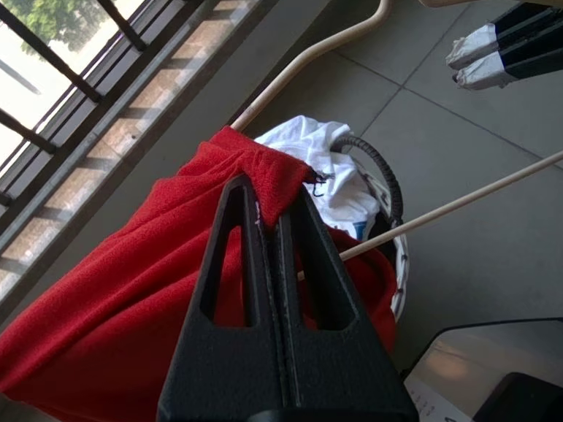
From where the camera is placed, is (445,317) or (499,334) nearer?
(499,334)

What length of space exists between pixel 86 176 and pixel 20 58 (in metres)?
0.247

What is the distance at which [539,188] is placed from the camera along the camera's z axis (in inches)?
38.84

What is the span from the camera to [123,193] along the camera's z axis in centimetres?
95.4

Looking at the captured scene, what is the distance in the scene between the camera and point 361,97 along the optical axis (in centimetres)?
114.4

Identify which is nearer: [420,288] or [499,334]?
[499,334]

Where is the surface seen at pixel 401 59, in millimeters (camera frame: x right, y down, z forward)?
(276, -355, 1149)

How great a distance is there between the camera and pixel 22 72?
2.532 feet

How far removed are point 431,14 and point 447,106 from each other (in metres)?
0.246

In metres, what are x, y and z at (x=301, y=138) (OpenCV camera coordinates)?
(0.027, -0.106, 0.704)

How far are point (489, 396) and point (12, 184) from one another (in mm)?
869

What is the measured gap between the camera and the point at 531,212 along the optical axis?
3.204ft

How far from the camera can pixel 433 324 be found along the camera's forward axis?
955 mm

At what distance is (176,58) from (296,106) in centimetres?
34.9

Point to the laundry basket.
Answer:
[395,186]

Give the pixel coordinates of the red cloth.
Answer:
(103,303)

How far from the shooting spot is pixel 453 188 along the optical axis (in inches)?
40.49

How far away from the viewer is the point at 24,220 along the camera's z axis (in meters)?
0.884
